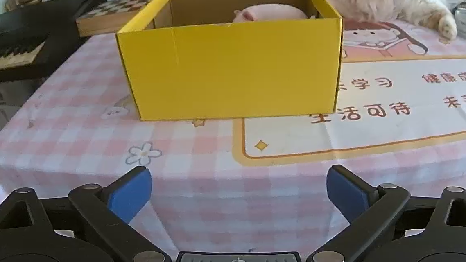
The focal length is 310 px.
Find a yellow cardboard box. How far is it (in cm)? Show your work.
Position in the image: (235, 67)
Edge pixels: (120, 57), (341, 44)
Size in the image = sqrt((341 - 120)^2 + (57 - 44)^2) = 221 px
Physical size ≈ 23.4 cm
Distance = focal length * physical size / size in the image = 310 * 23.4 / 221 = 32.8 cm
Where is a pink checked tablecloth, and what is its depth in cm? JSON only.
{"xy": [83, 124], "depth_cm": 36.4}
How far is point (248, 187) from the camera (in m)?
0.285
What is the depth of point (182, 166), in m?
0.296
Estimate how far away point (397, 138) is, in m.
0.302
